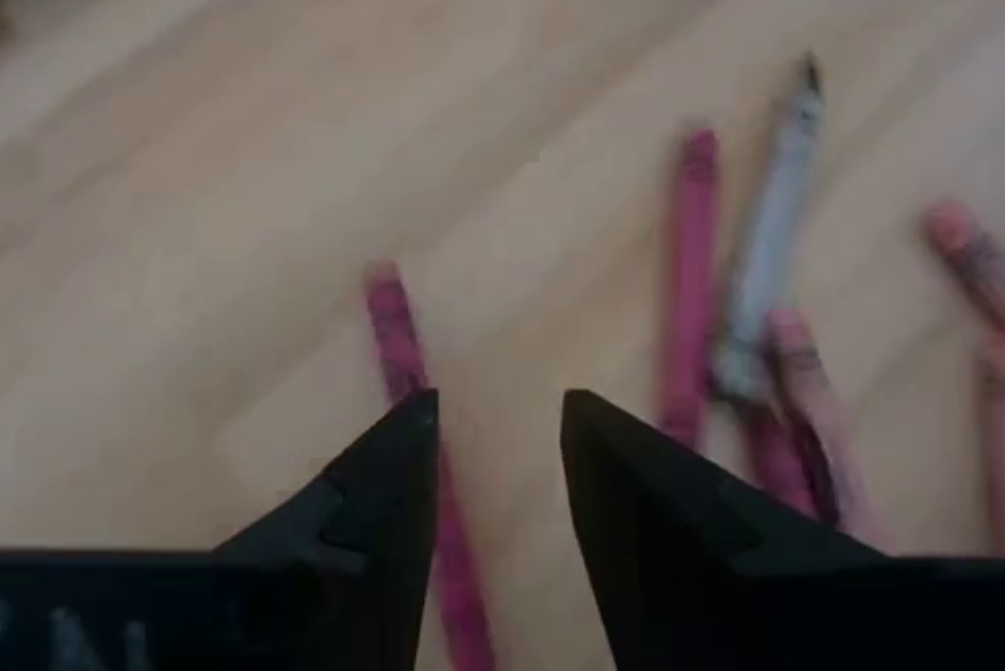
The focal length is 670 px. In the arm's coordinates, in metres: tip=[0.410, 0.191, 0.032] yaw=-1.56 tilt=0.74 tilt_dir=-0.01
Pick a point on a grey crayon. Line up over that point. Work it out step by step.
Grey crayon: at (757, 282)
Spot straight below the gripper: (493, 454)
Gap right in the image ≈ 0.057 m
Gap up in the image ≈ 0.035 m
Image right, in the arm's axes = (cos(yaw), sin(yaw)) = (cos(-1.56), sin(-1.56)) = (0.011, -1.000)
Image up, in the arm's axes = (-sin(yaw), cos(yaw)) = (1.000, 0.011)
Move = gap right · image right + gap up · image up = 0.057 · (0.011, -1.000) + 0.035 · (1.000, 0.011) = (0.036, -0.057) m
Goal = tip + move = (0.410, 0.191) + (0.036, -0.057) = (0.446, 0.134) m
Distance to move = √(0.036² + (-0.057)²) = 0.067 m
Lined up already (within 0.02 m)? 0.067 ≥ 0.02, so no
